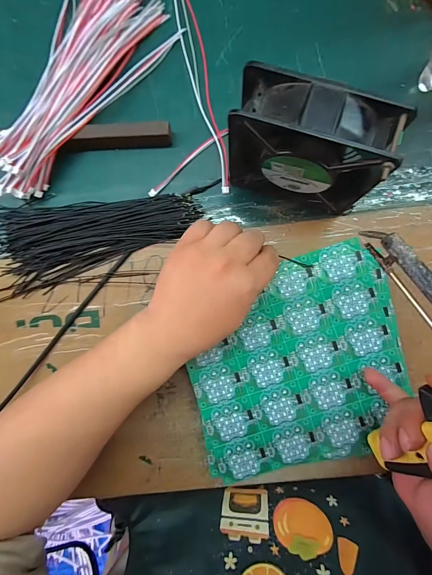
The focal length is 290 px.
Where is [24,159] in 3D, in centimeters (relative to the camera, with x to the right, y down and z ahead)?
(-19.2, -12.9, 29.6)

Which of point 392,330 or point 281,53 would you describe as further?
point 281,53

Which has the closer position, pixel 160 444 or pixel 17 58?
pixel 160 444

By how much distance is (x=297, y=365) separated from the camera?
0.289 metres

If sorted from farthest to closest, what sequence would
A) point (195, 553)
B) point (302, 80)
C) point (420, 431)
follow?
point (195, 553) > point (420, 431) > point (302, 80)

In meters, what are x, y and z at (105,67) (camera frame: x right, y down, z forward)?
(-0.119, -0.238, 0.318)

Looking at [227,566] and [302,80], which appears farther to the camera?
[227,566]

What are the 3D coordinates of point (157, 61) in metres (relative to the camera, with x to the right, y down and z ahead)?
(-0.064, -0.249, 0.324)

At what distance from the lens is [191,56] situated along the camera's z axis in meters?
0.323

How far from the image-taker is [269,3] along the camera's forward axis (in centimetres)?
32.1

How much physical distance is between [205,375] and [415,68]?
38.3 centimetres

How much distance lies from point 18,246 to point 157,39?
27.3 cm

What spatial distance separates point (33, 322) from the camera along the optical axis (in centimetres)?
31.7

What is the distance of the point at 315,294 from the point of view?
291mm

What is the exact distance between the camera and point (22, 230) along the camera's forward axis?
31.3cm

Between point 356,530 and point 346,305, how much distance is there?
0.649 feet

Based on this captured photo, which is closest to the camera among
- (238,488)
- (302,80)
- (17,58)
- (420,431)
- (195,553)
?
(302,80)

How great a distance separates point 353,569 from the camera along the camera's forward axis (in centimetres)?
23.4

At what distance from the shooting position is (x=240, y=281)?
218 millimetres

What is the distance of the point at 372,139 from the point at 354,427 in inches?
9.93

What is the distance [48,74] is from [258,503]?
1.587 feet

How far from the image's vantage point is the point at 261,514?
0.890 feet

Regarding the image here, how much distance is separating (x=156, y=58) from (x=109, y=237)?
0.204 m
